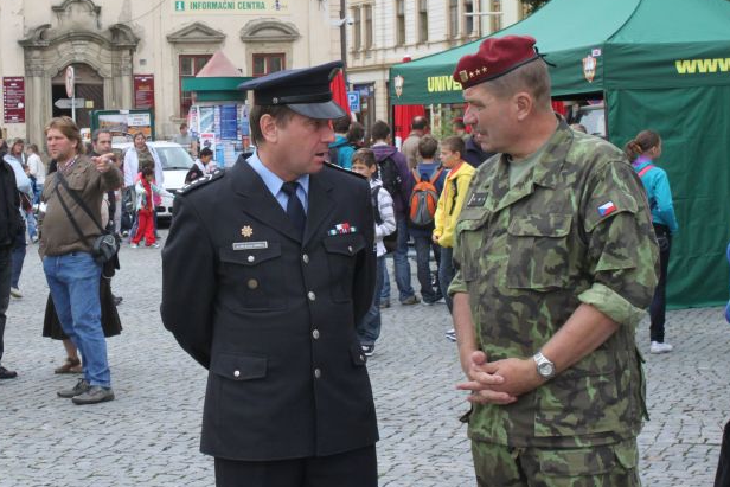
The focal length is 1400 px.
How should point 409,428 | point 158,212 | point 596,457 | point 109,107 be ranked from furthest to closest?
point 109,107 → point 158,212 → point 409,428 → point 596,457

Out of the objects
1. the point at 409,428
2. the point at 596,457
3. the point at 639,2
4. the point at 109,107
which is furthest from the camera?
the point at 109,107

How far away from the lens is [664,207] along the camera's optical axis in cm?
1106

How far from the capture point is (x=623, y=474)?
3.75 m

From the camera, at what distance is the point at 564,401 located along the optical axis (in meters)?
3.72

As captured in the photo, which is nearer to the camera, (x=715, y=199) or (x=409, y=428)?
(x=409, y=428)

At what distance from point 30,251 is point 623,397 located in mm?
20438

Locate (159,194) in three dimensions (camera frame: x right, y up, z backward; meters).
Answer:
(-3.52, 0.83, -23.94)

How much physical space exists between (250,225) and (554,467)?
1.11 meters

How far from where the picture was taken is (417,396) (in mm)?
9502

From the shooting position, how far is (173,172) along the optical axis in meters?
29.0

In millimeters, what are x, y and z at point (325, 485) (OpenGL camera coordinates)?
(-115, -698, -4043)

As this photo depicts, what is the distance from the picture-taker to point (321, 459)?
4039 millimetres

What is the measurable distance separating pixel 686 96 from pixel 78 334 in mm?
6936

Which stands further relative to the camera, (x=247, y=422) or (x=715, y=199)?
(x=715, y=199)

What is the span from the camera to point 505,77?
3.82 meters

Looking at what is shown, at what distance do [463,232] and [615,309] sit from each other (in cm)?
57

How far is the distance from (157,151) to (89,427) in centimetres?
2169

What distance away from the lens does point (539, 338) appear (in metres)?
3.76

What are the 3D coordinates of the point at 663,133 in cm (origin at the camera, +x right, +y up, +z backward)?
(292, 108, -1372)

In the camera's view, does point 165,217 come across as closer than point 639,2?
No

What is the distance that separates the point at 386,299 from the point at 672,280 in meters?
2.98

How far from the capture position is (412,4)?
2367 inches
